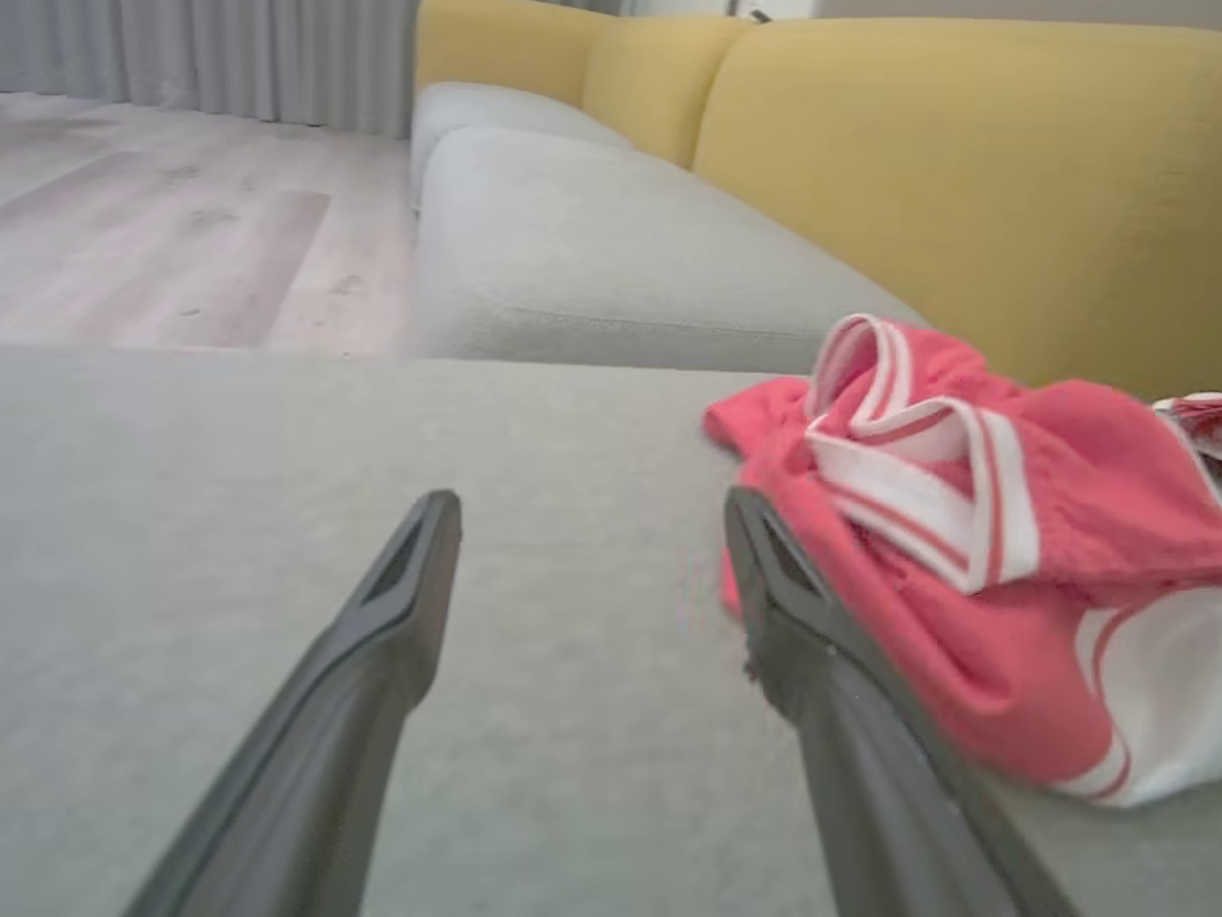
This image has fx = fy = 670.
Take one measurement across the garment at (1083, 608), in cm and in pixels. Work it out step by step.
Physical size ≈ 18.8 cm
Edges: (846, 318), (1221, 776)
Apparent size = sqrt((1221 - 846)^2 + (776 - 318)^2) = 592 px
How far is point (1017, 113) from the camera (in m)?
0.717
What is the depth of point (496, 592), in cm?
20.8
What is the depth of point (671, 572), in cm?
22.9
